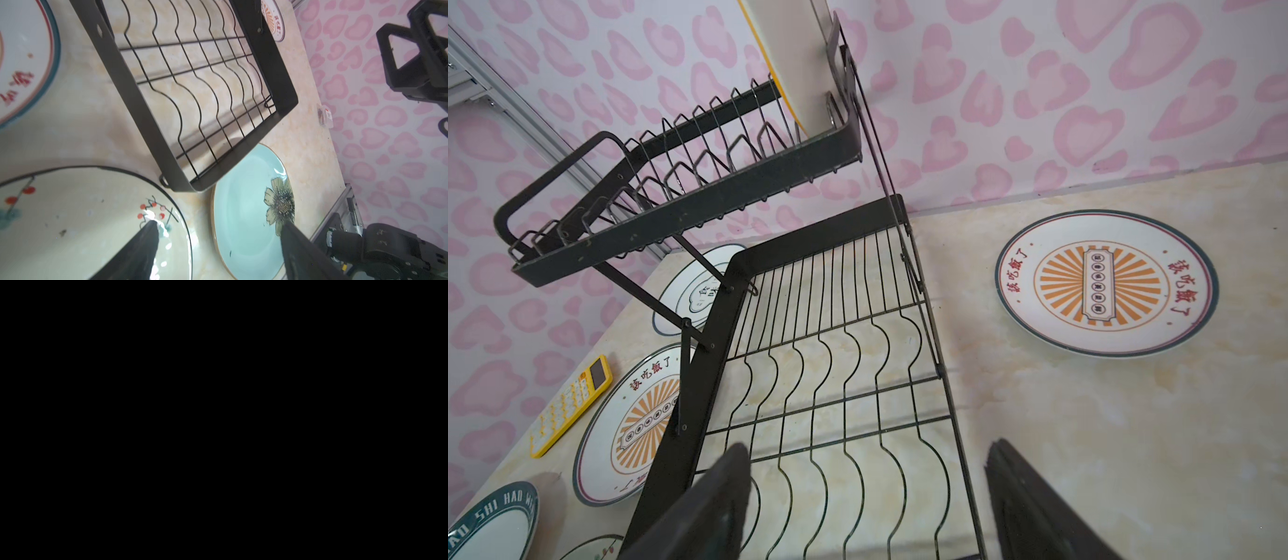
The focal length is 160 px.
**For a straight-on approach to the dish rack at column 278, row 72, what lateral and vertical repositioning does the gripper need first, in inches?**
right 5.0 in, up 2.4 in

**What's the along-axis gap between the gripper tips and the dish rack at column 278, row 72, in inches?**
10.9 in

